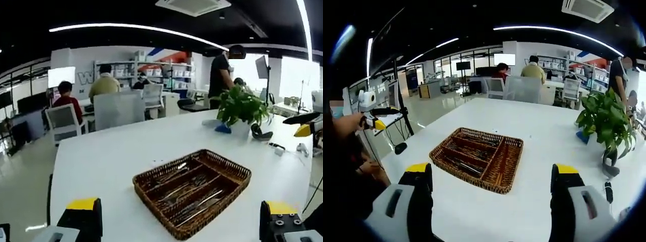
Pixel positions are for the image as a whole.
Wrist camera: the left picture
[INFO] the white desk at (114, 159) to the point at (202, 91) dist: 4.29 metres.
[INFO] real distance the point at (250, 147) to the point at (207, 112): 0.82 metres.
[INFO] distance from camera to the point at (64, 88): 1.56 metres.
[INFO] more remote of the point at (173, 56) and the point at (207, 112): The point at (173, 56).
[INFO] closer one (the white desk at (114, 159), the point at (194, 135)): The white desk at (114, 159).
